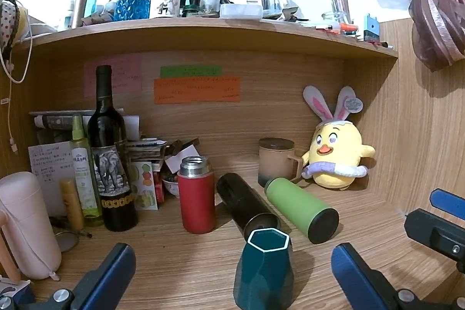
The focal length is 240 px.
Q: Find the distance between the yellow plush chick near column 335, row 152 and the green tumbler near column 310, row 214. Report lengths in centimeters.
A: 24.3 cm
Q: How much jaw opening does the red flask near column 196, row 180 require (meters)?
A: 0.057 m
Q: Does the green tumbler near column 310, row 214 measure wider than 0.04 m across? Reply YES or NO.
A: YES
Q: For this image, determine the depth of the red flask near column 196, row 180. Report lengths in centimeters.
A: 36.8 cm
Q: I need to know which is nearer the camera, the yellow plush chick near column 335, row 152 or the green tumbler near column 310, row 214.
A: the green tumbler
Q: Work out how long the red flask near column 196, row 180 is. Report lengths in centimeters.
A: 13.3 cm
